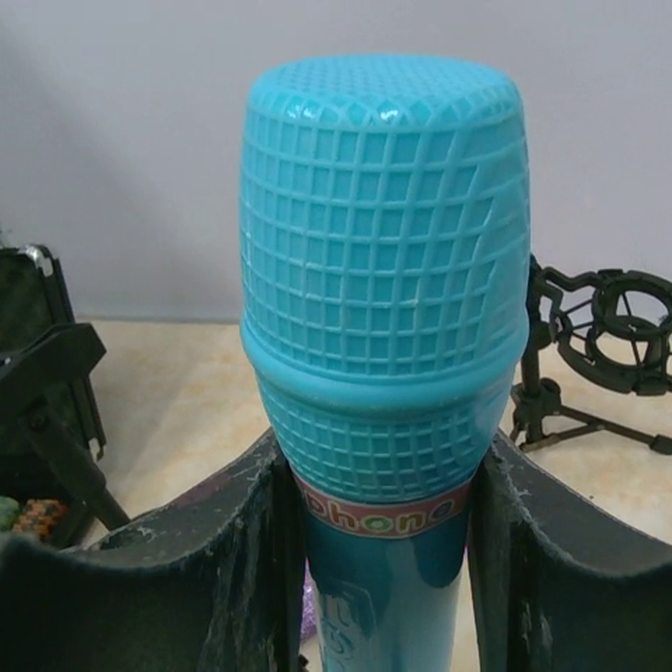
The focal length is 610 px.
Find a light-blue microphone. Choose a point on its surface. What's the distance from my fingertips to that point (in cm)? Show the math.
Where the fingertips would meet: pixel (391, 424), depth ≈ 14.9 cm
Light-blue microphone: pixel (384, 217), depth ≈ 7.0 cm
Forward = object depth − fingertip depth = 7.0 − 14.9 = -7.9 cm
Right of the fingertips ≈ 0.1 cm
Down from the fingertips ≈ -3.5 cm
Total distance = √(forward² + right² + down²) = √((-7.9)² + 0.1² + (-3.5)²) = 8.6 cm
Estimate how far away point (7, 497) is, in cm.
53.7
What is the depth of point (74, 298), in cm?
88.4
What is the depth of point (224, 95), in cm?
61.5
